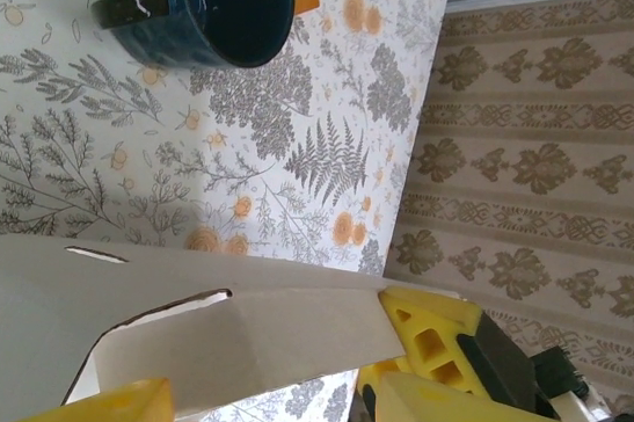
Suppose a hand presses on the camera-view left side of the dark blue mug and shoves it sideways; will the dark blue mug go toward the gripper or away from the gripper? Toward the gripper.
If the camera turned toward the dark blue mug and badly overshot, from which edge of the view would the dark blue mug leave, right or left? Right.
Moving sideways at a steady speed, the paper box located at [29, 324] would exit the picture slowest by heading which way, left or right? Right.
